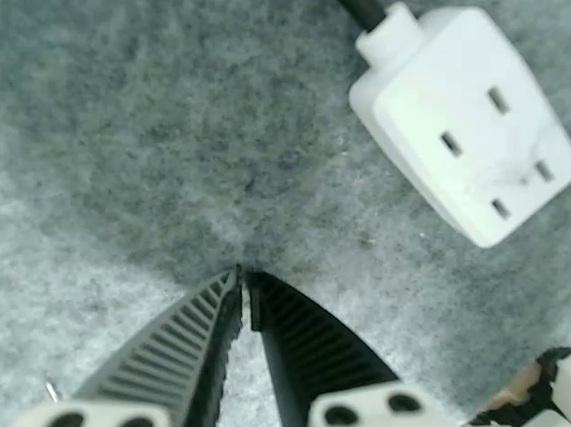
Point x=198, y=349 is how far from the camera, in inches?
3.4
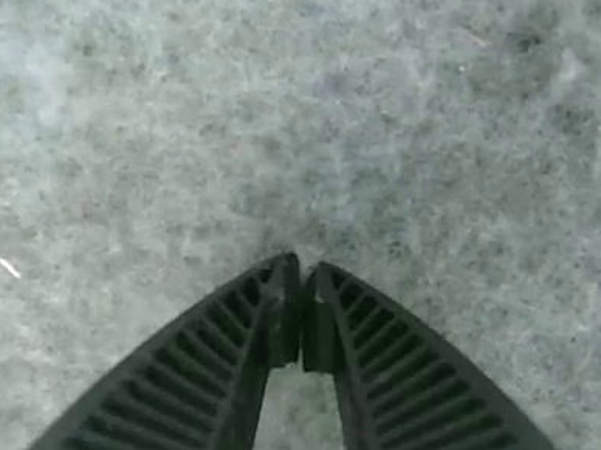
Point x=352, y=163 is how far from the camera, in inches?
4.9
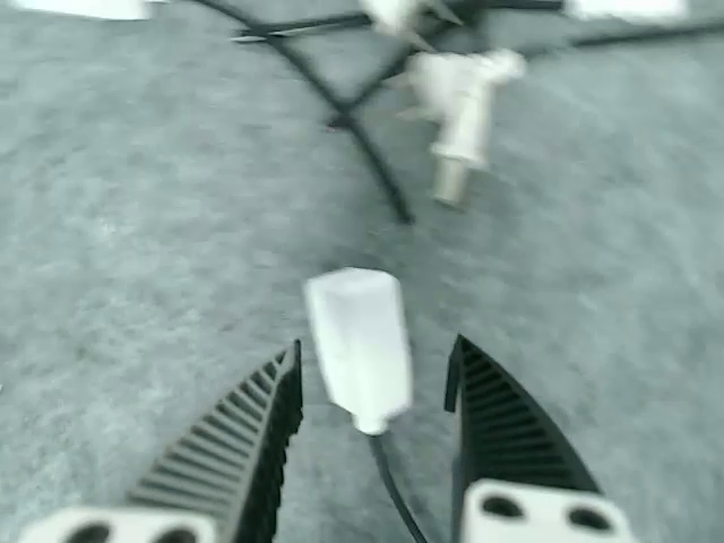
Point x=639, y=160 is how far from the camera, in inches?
6.5
